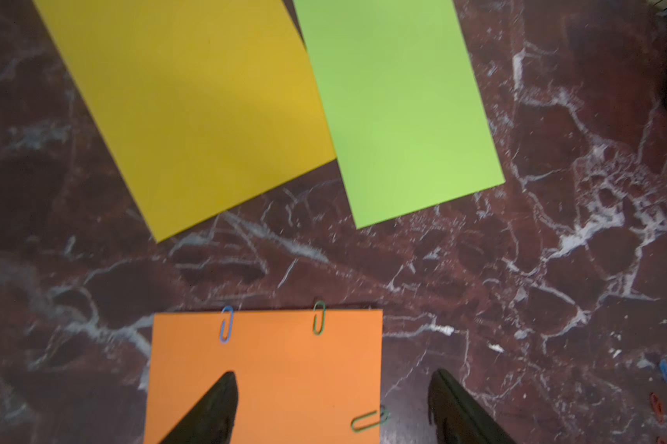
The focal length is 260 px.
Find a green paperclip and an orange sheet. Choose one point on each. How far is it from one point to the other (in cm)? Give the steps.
Green paperclip: at (383, 411), depth ≈ 19.2 cm
Orange sheet: at (308, 378), depth ≈ 17.9 cm
Gap across the image ≈ 6.1 cm
Depth gap = 19.2 - 17.9 = 1.3 cm
Distance = √(gap across the image² + depth gap²) = √(6.1² + 1.3²) = 6.2 cm
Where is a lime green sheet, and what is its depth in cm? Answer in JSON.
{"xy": [388, 54], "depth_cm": 22.0}
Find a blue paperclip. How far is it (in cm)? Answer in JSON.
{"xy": [227, 308], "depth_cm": 17.1}
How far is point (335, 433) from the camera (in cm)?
18.1
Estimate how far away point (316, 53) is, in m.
0.20
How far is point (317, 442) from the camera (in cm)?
17.8
